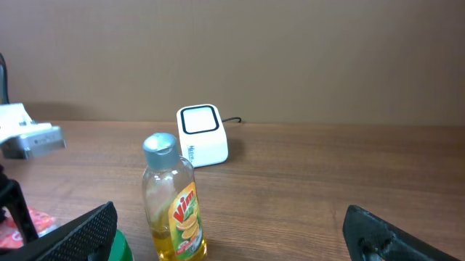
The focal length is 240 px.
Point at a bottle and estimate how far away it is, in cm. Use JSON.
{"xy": [168, 181], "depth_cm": 22.8}
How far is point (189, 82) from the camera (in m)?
0.62
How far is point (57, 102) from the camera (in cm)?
74.0
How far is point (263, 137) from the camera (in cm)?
56.1
